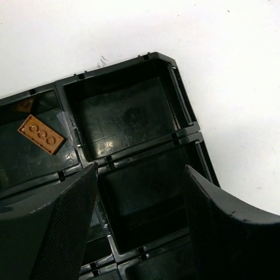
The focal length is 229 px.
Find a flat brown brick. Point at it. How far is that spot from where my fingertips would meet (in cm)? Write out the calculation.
Where the fingertips would meet: pixel (139, 168), depth ~ 14.9 cm
Flat brown brick: pixel (41, 134), depth ~ 35.0 cm
Forward = object depth - fingertip depth = 35.0 - 14.9 = 20.1 cm
Right of the fingertips ~ -16.0 cm
Down from the fingertips ~ -2.8 cm
Total distance = sqrt(forward**2 + right**2 + down**2) = sqrt(20.1**2 + (-16.0)**2 + (-2.8)**2) = 25.8 cm
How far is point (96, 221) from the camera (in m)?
0.36
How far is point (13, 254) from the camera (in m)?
0.06
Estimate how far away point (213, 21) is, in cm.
40.0
